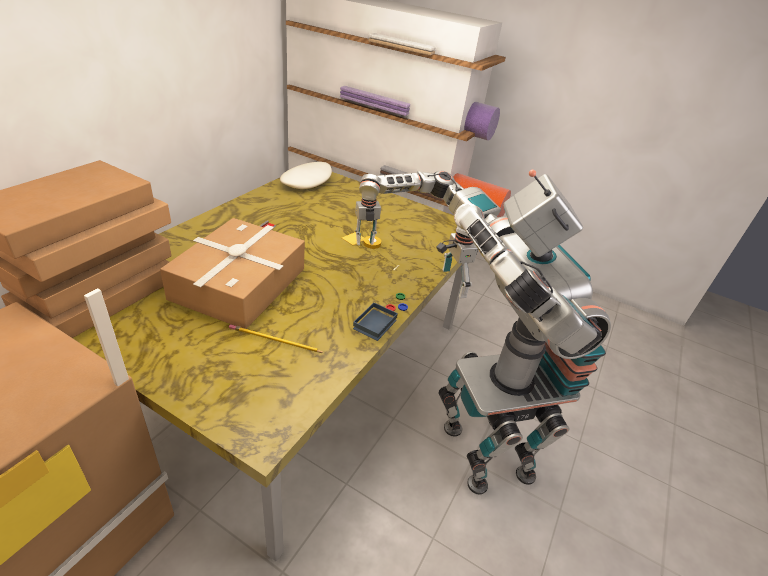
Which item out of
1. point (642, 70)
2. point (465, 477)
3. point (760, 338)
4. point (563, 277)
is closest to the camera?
point (563, 277)

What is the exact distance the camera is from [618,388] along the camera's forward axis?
9.451 ft

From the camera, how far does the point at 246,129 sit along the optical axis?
3.277m

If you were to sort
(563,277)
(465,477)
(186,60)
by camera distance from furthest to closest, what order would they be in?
1. (186,60)
2. (465,477)
3. (563,277)

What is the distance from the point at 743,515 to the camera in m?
2.289

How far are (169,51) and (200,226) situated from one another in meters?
0.996

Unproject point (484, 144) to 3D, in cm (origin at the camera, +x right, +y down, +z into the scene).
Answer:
(75.6, -107.9, 356.3)

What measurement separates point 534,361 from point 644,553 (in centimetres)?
104.5

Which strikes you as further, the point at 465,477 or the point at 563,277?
the point at 465,477

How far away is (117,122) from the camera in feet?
8.081

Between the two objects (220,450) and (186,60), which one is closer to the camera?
(220,450)

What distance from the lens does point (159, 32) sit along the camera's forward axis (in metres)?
2.474

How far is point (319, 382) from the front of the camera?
1696 mm

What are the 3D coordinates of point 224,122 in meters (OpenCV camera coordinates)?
(-1.038, -1.077, 3.084)

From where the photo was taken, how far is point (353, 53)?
2989 mm

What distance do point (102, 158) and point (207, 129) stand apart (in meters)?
0.707

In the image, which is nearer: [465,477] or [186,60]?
[465,477]

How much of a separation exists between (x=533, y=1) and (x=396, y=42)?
37.82 inches

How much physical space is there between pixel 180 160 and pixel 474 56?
6.034 ft

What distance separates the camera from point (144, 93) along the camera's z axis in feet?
8.303

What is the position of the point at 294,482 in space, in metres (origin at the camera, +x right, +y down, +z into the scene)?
(-0.412, 0.895, 2.178)

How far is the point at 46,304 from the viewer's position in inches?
64.59

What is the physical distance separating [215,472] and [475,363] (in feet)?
4.235
